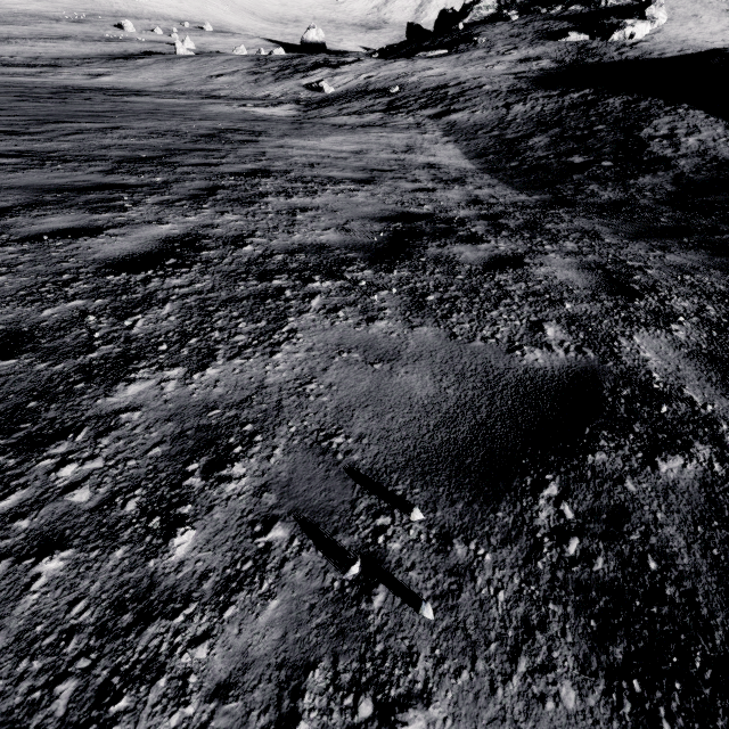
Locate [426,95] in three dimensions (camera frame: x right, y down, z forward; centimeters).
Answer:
(345, -1495, 2023)

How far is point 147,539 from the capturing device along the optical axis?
1124mm

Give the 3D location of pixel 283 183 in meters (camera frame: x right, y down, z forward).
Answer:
(-1.34, -2.96, 5.98)

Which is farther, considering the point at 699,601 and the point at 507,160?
the point at 507,160

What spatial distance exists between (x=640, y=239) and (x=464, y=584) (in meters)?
5.94

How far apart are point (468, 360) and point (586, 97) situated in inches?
856

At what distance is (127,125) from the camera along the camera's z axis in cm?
962

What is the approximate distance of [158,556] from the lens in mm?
1085

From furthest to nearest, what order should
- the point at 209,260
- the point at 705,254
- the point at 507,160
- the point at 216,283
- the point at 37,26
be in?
the point at 37,26
the point at 507,160
the point at 705,254
the point at 209,260
the point at 216,283

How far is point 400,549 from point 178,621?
25.2 inches

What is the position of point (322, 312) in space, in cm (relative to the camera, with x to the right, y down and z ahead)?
(-28, -35, 244)

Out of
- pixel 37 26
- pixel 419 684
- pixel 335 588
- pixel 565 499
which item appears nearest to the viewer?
pixel 419 684

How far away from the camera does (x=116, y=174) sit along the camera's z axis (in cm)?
545

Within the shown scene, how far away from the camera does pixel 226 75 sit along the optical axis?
26.2 meters

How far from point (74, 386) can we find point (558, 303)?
317cm

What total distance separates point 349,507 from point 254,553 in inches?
13.0

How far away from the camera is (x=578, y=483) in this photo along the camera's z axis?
4.67 ft

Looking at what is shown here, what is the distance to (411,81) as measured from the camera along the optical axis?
906 inches

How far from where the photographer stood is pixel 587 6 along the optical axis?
3856 cm

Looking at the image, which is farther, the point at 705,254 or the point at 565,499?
the point at 705,254

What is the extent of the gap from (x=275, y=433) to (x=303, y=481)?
27 cm

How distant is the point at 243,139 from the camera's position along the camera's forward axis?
32.9ft

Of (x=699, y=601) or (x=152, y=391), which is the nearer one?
(x=699, y=601)
